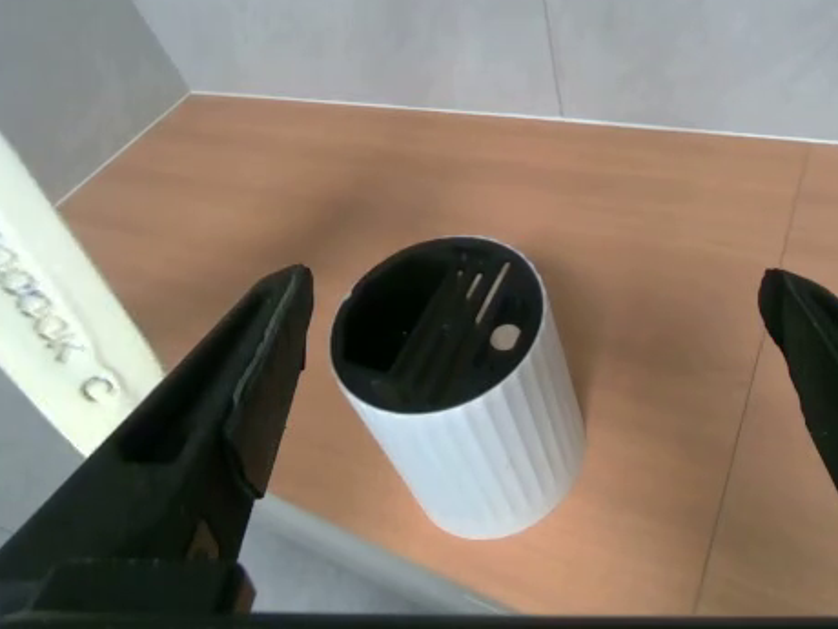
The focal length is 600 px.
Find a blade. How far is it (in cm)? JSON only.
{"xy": [17, 285], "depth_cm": 22.0}
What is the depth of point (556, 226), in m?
0.735
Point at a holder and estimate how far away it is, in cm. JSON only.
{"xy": [470, 427], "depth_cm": 36.7}
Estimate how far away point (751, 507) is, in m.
0.465
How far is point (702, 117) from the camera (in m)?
0.719
